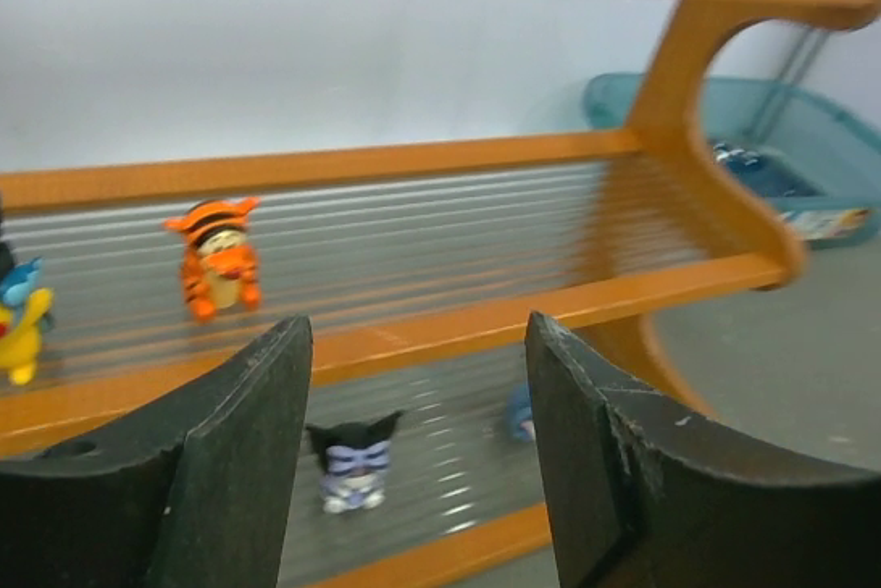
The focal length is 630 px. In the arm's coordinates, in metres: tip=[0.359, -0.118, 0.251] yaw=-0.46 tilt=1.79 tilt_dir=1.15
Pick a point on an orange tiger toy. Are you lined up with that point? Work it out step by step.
Orange tiger toy: pixel (221, 264)
Spot straight below the gripper: (377, 506)
Error right in the image ≈ -0.064 m
Error up in the image ≈ 0.070 m
Image right, in the arm's axes = (cos(yaw), sin(yaw)) = (cos(-0.46), sin(-0.46)) = (0.896, -0.444)
Image up, in the arm's axes = (-sin(yaw), cos(yaw)) = (0.444, 0.896)
Move = error right · image right + error up · image up = -0.064 · (0.896, -0.444) + 0.070 · (0.444, 0.896) = (-0.026, 0.091) m
Goal = tip + move = (0.359, -0.118) + (-0.026, 0.091) = (0.333, -0.027) m
Distance to move = √((-0.026)² + 0.091²) = 0.095 m
Lined up (within 0.02 m)? 0.095 ≥ 0.02, so no
